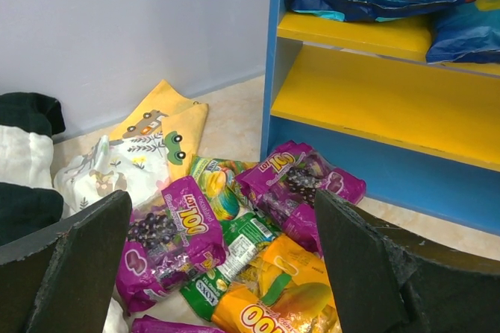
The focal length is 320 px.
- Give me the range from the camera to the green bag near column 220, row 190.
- 21.2 in.
